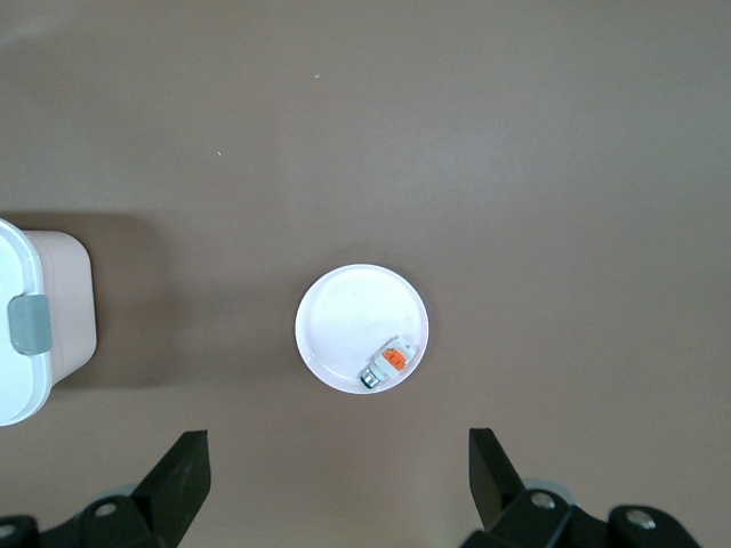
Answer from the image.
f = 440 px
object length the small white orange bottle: 3.1 inches
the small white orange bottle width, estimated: 1.6 inches
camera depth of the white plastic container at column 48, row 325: 19.1 inches
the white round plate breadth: 7.2 inches
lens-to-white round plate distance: 24.5 inches
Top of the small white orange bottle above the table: 1.1 inches
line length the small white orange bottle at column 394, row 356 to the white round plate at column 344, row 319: 3.4 inches
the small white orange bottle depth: 23.9 inches
